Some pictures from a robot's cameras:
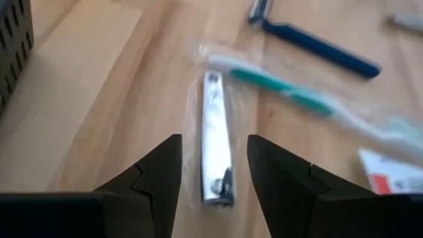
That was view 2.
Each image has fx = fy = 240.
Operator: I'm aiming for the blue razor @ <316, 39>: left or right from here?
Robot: right
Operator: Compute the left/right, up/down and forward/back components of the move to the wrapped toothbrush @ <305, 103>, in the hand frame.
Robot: right: 2.6 in, up: 0.0 in, forward: 2.3 in
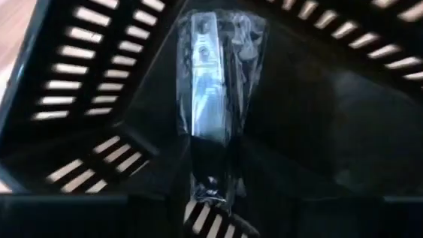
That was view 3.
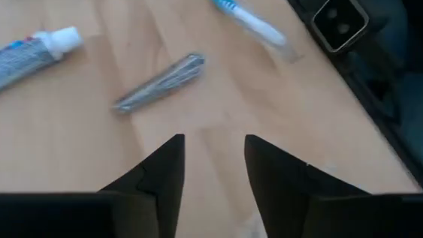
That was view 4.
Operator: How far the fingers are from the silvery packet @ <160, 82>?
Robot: 4.0 in
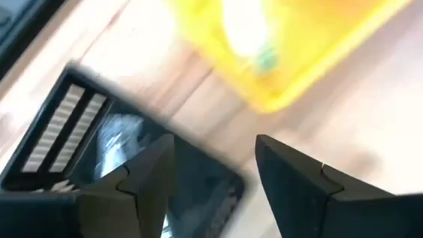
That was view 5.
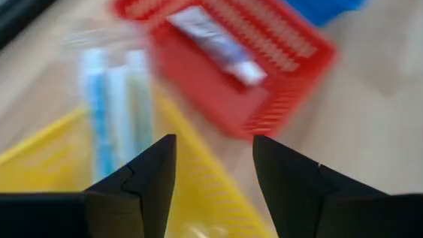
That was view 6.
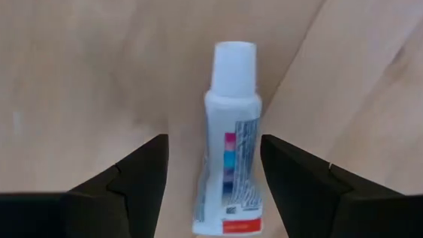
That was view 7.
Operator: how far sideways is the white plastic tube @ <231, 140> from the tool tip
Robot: right: 0.2 in
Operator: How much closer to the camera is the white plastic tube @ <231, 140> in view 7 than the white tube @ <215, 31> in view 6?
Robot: 5.3 in
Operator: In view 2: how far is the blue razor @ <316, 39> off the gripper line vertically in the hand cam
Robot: up: 1.5 in
